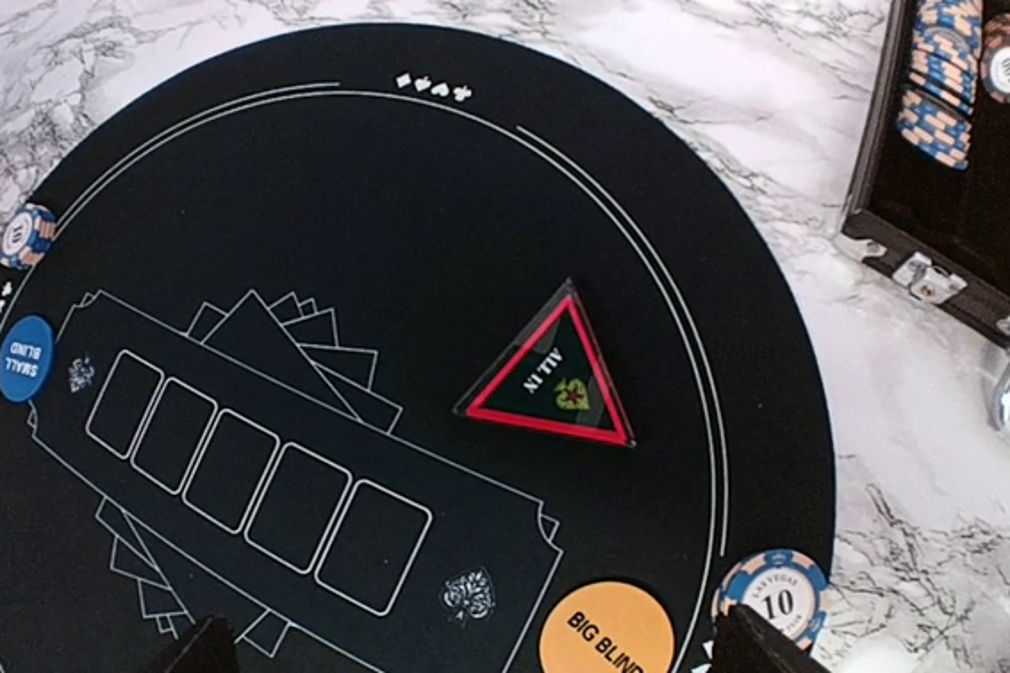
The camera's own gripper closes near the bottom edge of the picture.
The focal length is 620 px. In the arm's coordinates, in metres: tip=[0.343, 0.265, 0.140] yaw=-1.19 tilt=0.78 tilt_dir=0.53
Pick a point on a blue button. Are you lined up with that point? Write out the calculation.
Blue button: at (27, 348)
Spot straight below the gripper: (524, 593)
Gap right in the image ≈ -0.266 m
Gap up in the image ≈ 0.106 m
Image right, in the arm's axes = (cos(yaw), sin(yaw)) = (cos(-1.19), sin(-1.19)) = (0.372, -0.928)
Image up, in the arm's axes = (-sin(yaw), cos(yaw)) = (0.928, 0.372)
Move = gap right · image right + gap up · image up = -0.266 · (0.372, -0.928) + 0.106 · (0.928, 0.372) = (-0.001, 0.286) m
New position = tip + move = (0.343, 0.265) + (-0.001, 0.286) = (0.342, 0.551) m
Distance to move = √((-0.001)² + 0.286²) = 0.286 m
Lined up (within 0.02 m)? 0.286 ≥ 0.02, so no
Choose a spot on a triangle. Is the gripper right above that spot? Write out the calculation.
Triangle: at (546, 384)
Spot straight below the gripper: (524, 593)
Gap right in the image ≈ 0.010 m
Gap up in the image ≈ 0.077 m
Image right, in the arm's axes = (cos(yaw), sin(yaw)) = (cos(-1.19), sin(-1.19)) = (0.372, -0.928)
Image up, in the arm's axes = (-sin(yaw), cos(yaw)) = (0.928, 0.372)
Move = gap right · image right + gap up · image up = 0.010 · (0.372, -0.928) + 0.077 · (0.928, 0.372) = (0.075, 0.019) m
New position = tip + move = (0.343, 0.265) + (0.075, 0.019) = (0.418, 0.284) m
Distance to move = √(0.075² + 0.019²) = 0.077 m
Lined up (within 0.02 m)? 0.077 ≥ 0.02, so no
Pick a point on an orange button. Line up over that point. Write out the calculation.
Orange button: at (605, 638)
Spot straight below the gripper: (524, 593)
Gap right in the image ≈ 0.029 m
Gap up in the image ≈ -0.018 m
Image right, in the arm's axes = (cos(yaw), sin(yaw)) = (cos(-1.19), sin(-1.19)) = (0.372, -0.928)
Image up, in the arm's axes = (-sin(yaw), cos(yaw)) = (0.928, 0.372)
Move = gap right · image right + gap up · image up = 0.029 · (0.372, -0.928) + (-0.018) · (0.928, 0.372) = (-0.006, -0.034) m
New position = tip + move = (0.343, 0.265) + (-0.006, -0.034) = (0.337, 0.231) m
Distance to move = √((-0.006)² + (-0.034)²) = 0.035 m
Lined up before moving (within 0.02 m)? 0.035 ≥ 0.02, so no
